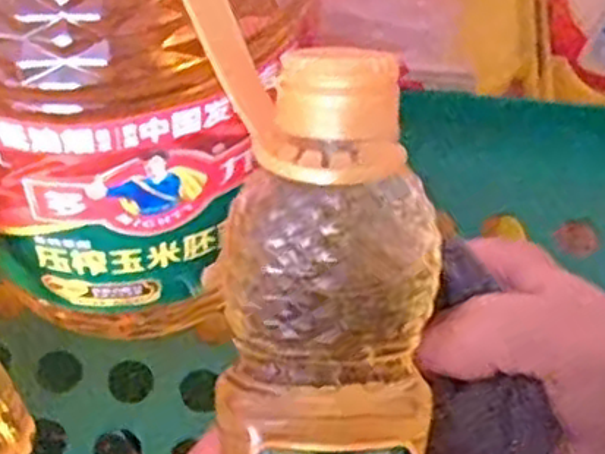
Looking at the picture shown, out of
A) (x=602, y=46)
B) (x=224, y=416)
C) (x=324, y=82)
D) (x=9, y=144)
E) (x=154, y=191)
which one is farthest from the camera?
(x=602, y=46)

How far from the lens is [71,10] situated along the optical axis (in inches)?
11.61

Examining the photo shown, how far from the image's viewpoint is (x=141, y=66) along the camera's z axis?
0.308 meters

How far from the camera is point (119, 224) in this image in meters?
0.375

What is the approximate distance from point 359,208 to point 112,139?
110 millimetres

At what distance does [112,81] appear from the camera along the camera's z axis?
31.0cm

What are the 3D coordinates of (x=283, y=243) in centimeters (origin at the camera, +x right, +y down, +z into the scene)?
(-0.6, 0.5, 26.3)

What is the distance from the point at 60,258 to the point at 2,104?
0.104 meters

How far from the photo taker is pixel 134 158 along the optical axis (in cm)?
33.9

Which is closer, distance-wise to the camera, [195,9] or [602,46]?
[195,9]

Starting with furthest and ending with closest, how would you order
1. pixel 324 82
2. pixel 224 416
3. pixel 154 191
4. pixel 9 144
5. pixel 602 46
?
1. pixel 602 46
2. pixel 154 191
3. pixel 9 144
4. pixel 224 416
5. pixel 324 82

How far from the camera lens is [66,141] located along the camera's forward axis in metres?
0.324

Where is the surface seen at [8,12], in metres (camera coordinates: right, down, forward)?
(-0.096, -0.070, 0.293)

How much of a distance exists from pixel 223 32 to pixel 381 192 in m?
0.070

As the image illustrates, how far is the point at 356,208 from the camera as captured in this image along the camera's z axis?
261 mm

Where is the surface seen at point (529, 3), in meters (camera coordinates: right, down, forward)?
(0.151, -0.150, 0.656)

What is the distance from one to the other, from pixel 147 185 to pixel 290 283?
0.111 metres

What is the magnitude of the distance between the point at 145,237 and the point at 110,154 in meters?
0.064

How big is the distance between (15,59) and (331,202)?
4.81 inches

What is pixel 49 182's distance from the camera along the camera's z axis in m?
0.347

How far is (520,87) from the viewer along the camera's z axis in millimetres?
628

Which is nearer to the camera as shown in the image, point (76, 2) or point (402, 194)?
point (402, 194)

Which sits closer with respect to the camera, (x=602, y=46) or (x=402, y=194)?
(x=402, y=194)
